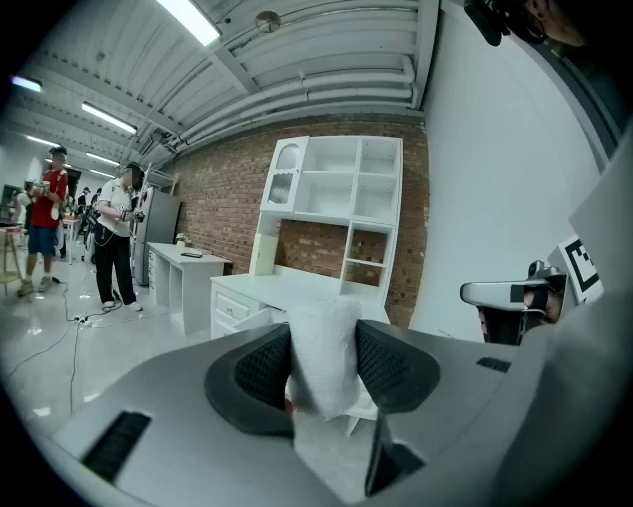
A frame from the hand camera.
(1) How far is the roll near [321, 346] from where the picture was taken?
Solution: About 0.083 m from the camera.
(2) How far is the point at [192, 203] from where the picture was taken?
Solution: About 1.828 m from the camera.
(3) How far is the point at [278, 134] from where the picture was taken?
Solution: About 1.454 m from the camera.
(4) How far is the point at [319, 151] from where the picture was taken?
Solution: About 1.153 m from the camera.
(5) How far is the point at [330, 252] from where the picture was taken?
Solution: About 1.258 m from the camera.
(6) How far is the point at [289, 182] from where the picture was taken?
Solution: About 1.043 m from the camera.
